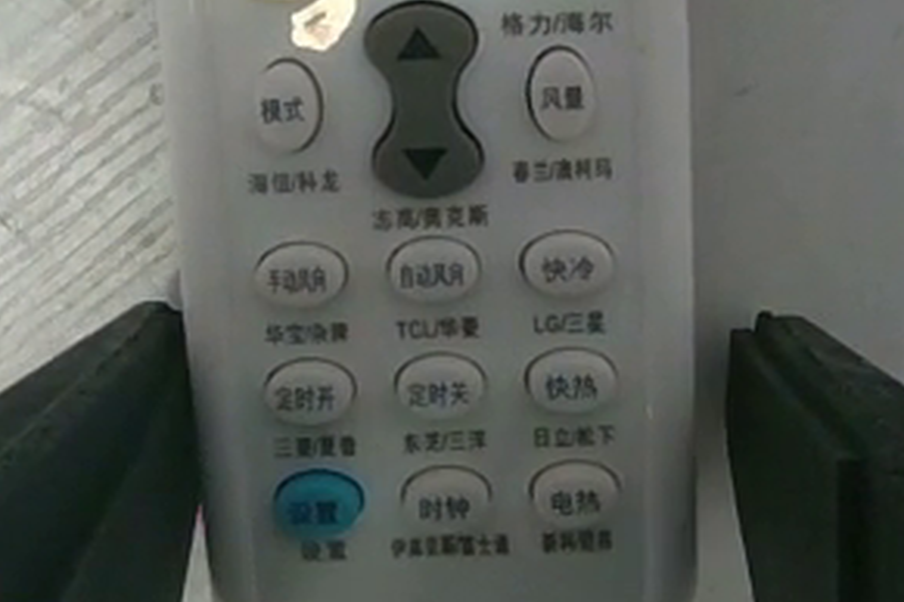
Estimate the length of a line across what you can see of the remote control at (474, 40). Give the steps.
True span ≈ 4.8 cm
Endpoints: (163, 52), (685, 32)
Apparent span = √((685 - 163)² + (52 - 32)²) = 522 px
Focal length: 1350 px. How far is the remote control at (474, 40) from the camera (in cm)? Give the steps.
Distance = focal length · true span / apparent span = 1350 · 4.8 / 522 = 12.4 cm
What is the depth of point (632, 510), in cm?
13.3
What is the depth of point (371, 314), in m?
0.128
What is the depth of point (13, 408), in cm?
10.9
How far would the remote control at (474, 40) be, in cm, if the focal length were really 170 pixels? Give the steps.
Distance = focal length · true span / apparent span = 170 · 4.8 / 522 = 1.6 cm
